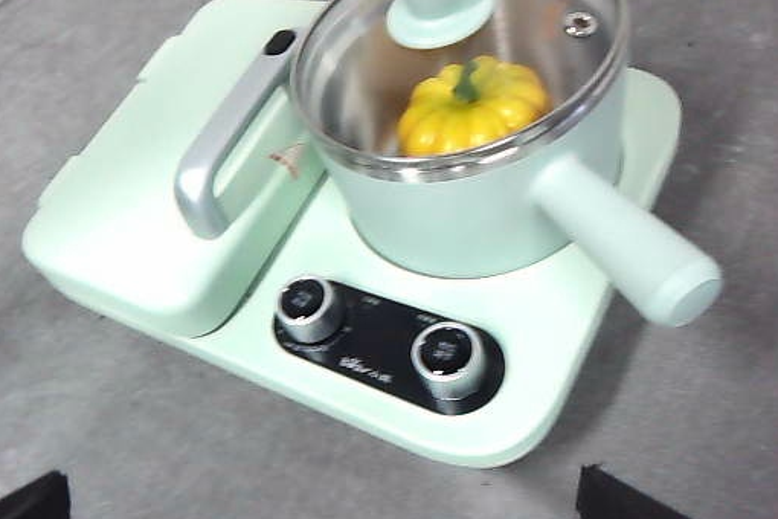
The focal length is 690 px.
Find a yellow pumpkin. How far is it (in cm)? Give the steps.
Position in the image: (473, 107)
Edge pixels: (395, 127), (538, 82)
Size in pixels = √((538 - 395)² + (127 - 82)²) = 150 px
Real size ≈ 7.6 cm
Distance from the camera = focal length · real size / size in pixels = 690 · 7.6 / 150 = 35.0 cm
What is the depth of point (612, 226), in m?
0.280
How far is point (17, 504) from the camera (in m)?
0.107
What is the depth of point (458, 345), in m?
0.325
